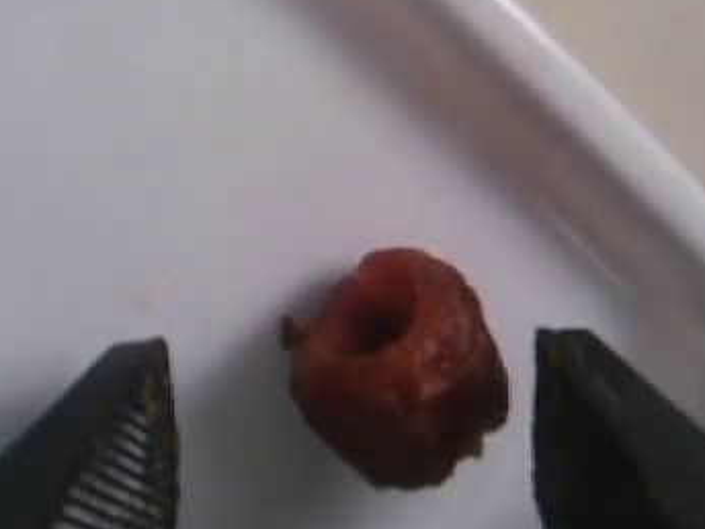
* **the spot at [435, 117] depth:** 5.0 in.
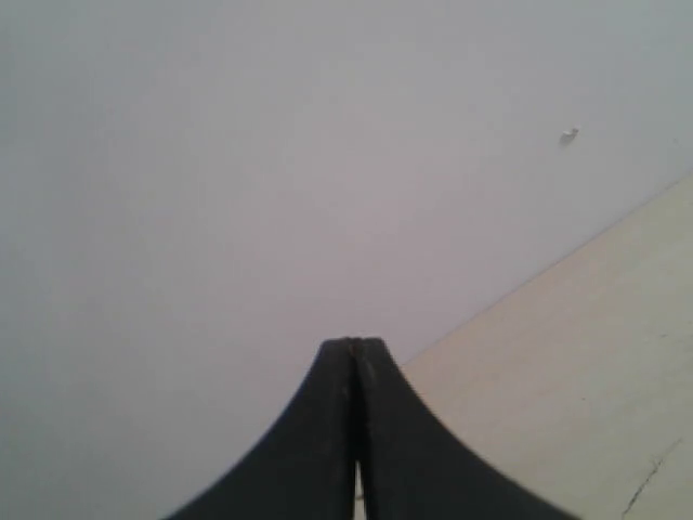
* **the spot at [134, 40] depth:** 23.3 in.
